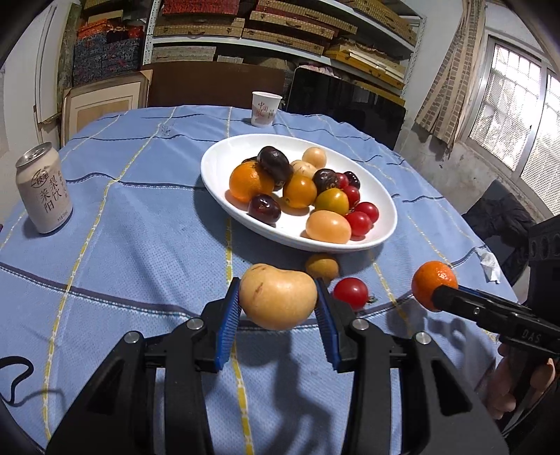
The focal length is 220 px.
the red tomato at 351,292 depth estimate:
6 in
range to the white oval plate at 217,168:
10 in
depth reading for the spot at pixel 451,147:
42 in
camera proximity the small tan fruit at 322,267 vs the paper cup at 265,109:
The small tan fruit
